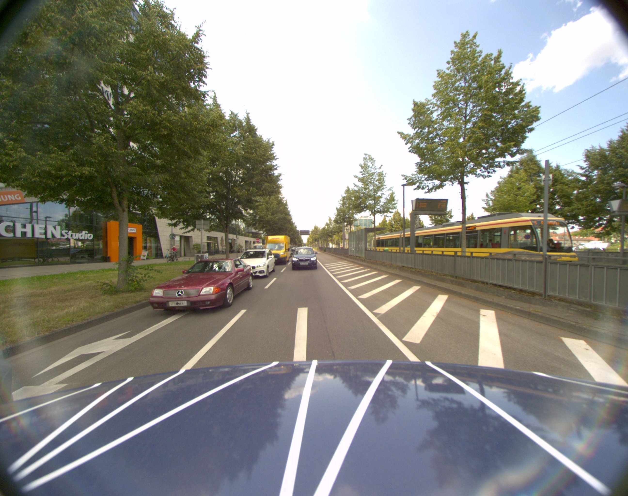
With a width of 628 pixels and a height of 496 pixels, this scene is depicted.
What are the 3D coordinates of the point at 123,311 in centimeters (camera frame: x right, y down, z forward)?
(-507, 160, 582)

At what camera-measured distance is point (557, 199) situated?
83.6ft

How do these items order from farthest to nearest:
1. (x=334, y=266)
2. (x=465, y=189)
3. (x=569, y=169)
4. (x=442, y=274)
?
(x=569, y=169) → (x=334, y=266) → (x=442, y=274) → (x=465, y=189)

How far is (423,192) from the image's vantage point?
953cm

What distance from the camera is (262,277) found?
453 inches

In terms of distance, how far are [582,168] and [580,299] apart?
2796 cm

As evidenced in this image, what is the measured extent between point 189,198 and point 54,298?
5419 millimetres

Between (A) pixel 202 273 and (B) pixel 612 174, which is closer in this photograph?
(A) pixel 202 273

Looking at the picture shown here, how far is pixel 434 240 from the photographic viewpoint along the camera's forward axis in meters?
20.0

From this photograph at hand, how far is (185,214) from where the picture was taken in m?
16.7

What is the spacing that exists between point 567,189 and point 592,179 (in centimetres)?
661

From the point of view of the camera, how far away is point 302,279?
466 inches

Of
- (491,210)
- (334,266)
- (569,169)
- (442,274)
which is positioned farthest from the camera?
(569,169)

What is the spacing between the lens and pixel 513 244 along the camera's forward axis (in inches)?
494

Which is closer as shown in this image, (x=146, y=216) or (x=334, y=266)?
(x=146, y=216)

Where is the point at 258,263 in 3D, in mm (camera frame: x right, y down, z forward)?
(-3079, 681, 11910)

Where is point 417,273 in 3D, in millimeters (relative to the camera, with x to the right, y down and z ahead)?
(4655, 1041, 10009)

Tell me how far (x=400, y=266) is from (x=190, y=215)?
53.6 ft

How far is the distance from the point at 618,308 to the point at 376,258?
1243 cm

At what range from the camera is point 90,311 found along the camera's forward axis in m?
5.69

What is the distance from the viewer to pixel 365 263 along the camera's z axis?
18.5m

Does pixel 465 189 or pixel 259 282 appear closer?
pixel 465 189

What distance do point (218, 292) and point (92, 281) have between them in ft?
31.0
